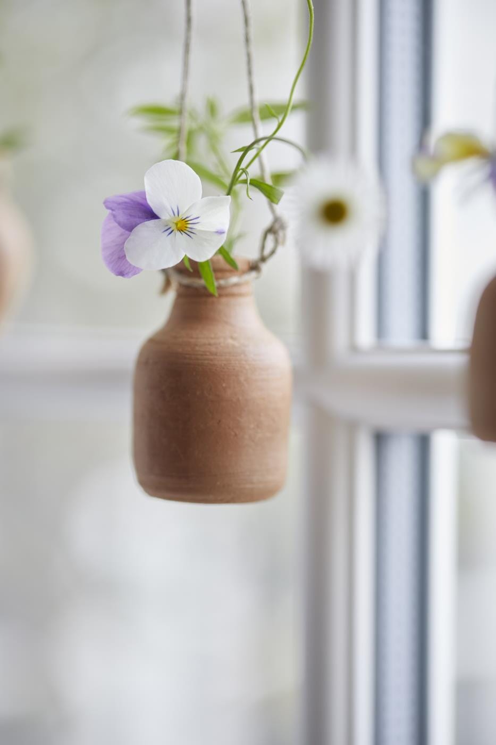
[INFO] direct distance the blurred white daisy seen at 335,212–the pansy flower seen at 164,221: 159 mm.
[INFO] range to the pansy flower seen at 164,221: 284 mm.
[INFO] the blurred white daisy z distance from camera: 431 mm.
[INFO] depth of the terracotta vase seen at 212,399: 311 mm.
